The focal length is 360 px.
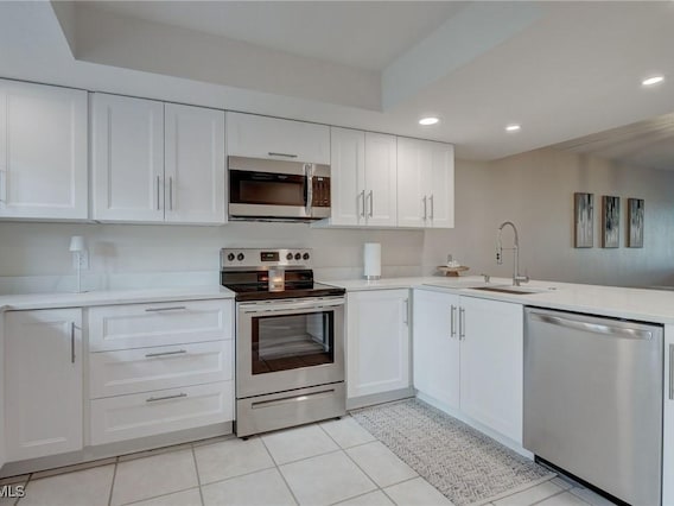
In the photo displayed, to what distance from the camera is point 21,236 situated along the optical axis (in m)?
2.21

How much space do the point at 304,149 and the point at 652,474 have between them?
261 cm

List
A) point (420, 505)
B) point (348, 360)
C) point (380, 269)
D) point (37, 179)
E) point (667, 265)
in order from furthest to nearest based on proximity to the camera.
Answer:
point (667, 265) > point (380, 269) > point (348, 360) > point (37, 179) > point (420, 505)

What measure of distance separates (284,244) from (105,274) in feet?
4.34

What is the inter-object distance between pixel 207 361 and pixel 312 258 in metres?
1.24

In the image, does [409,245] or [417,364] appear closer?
[417,364]

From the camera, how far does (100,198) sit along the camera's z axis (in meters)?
2.13

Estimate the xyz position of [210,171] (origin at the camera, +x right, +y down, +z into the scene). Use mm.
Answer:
(-882, -564, 2434)

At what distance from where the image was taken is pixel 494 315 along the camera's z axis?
224 cm

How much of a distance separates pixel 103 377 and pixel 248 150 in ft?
5.56

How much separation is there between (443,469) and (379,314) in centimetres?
109

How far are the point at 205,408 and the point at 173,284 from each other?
3.01 feet

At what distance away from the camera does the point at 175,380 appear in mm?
2134

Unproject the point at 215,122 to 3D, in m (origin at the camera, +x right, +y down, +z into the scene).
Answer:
(-0.85, -0.90, 2.43)

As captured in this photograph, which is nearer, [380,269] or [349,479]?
[349,479]

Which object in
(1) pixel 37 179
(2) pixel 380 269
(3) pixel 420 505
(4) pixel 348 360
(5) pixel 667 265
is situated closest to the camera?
(3) pixel 420 505

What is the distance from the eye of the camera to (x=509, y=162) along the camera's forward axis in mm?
4248

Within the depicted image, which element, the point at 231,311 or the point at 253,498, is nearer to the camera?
the point at 253,498

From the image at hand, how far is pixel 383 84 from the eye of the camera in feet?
8.25

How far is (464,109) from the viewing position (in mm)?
2496

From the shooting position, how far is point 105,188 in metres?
2.14

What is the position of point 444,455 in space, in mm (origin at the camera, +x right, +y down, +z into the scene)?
(629, 1193, 2124)

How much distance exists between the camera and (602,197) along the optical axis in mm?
5277
